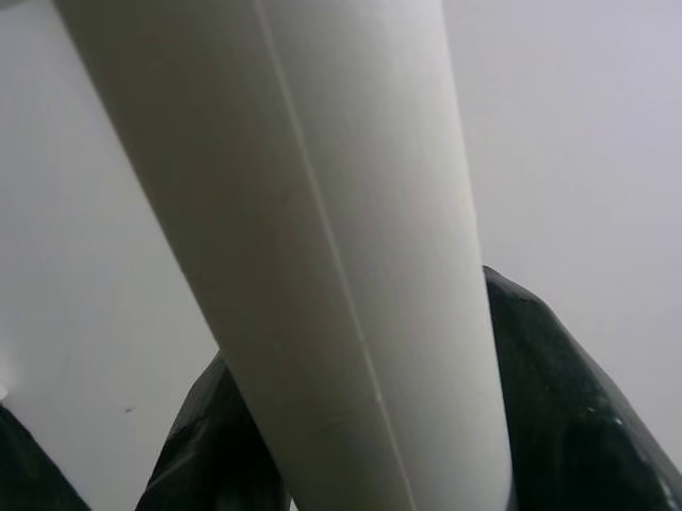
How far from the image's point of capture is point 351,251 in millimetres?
53

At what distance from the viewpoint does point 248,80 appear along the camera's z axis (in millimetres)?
46

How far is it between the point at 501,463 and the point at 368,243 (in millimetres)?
38

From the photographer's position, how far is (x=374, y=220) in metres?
0.05

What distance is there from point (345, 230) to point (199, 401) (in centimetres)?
3.8

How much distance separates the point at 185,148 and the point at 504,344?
0.05 m

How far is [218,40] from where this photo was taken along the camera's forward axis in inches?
1.76

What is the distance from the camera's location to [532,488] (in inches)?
2.37

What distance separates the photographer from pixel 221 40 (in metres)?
0.04

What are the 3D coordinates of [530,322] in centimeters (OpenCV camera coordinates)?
(3.0, 1.1, 6.7)

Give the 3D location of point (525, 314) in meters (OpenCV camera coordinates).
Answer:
(0.029, 0.010, 0.068)

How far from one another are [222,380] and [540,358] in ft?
0.16

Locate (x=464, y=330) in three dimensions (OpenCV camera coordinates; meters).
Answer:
(0.016, 0.011, 0.056)

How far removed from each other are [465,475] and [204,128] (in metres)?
0.06

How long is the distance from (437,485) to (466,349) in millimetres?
19

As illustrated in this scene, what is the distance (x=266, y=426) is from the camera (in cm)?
6.1

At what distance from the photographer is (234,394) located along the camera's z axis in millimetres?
64

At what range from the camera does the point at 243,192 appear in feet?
0.16
